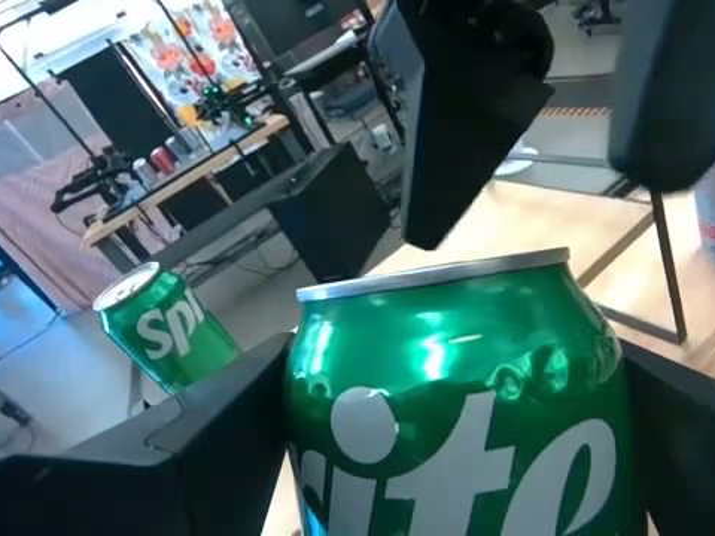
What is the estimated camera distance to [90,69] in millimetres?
4016

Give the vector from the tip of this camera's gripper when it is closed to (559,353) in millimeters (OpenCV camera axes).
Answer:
(10, -7, -36)

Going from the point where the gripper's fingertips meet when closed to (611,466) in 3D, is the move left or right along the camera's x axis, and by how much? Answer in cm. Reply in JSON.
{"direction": "right", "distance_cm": 2.0}

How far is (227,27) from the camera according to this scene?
166.50 inches

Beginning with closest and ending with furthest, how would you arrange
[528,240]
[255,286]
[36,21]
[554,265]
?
1. [554,265]
2. [528,240]
3. [255,286]
4. [36,21]

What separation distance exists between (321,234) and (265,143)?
0.859m

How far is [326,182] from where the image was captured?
8.323 ft

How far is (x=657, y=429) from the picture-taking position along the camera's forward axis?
7.7cm

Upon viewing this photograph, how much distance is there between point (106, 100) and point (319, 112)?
195.9 centimetres

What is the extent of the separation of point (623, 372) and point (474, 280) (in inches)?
1.28

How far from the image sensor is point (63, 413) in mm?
3086

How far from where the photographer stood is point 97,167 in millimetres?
2830

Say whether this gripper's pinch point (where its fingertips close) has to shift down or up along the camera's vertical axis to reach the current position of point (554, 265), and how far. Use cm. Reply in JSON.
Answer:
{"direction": "up", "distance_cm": 2.1}

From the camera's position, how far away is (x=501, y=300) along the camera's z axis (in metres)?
0.075

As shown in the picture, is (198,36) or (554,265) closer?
(554,265)

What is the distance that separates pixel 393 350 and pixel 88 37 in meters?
4.809

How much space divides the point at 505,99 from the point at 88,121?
4.729 m

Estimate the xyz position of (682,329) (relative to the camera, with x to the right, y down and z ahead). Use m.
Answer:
(0.288, 0.055, 0.398)

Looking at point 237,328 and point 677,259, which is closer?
point 677,259

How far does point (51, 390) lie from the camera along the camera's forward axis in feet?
11.364

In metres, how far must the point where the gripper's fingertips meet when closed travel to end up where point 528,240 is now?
0.307

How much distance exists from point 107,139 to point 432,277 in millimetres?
4709

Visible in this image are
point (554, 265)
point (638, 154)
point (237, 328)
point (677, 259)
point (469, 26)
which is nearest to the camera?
point (638, 154)

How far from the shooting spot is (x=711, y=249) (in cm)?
44.7

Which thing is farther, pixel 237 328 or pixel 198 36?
pixel 198 36

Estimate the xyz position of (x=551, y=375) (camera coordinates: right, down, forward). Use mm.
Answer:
(29, 16, 70)

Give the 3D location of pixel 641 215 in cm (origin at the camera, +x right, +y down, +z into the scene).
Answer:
(21.2, -4.0, 34.1)
